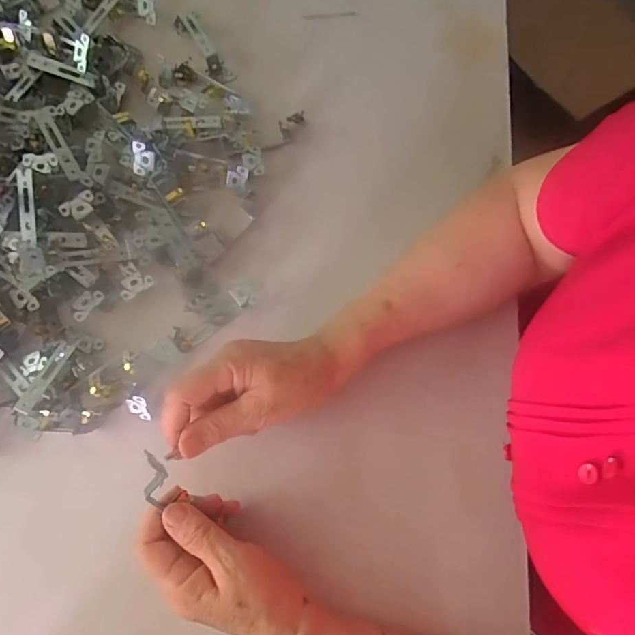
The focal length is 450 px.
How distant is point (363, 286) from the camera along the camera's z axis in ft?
1.457

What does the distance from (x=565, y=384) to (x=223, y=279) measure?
12.30 inches

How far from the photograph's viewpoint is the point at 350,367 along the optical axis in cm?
35.3

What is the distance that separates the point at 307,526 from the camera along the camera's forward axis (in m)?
0.369

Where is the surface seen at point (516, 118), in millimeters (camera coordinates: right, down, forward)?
(371, -367, 859)

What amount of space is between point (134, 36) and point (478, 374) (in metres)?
0.527

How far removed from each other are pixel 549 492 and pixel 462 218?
0.219 meters

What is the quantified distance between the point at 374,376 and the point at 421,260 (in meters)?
0.112

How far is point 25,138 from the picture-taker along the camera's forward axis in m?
0.461

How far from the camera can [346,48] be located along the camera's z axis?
557 mm

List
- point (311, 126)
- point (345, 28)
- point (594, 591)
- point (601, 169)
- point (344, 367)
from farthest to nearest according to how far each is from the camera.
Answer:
point (345, 28) → point (311, 126) → point (344, 367) → point (601, 169) → point (594, 591)

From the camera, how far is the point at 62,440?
1.314ft

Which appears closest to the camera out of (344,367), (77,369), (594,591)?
(594,591)

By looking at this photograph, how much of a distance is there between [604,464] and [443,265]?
0.602ft

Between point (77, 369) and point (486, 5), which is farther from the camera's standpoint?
point (486, 5)

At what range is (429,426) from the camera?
1.339 feet

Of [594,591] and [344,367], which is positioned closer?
[594,591]

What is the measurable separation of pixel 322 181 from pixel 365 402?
23.9 cm

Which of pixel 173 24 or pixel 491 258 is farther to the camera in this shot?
pixel 173 24

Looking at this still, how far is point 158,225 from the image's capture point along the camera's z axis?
0.437 metres

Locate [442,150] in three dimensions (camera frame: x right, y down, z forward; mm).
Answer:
(137, -180, 503)

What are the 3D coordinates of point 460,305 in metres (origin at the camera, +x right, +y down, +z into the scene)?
(0.122, -0.009, 0.385)

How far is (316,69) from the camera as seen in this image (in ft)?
1.860
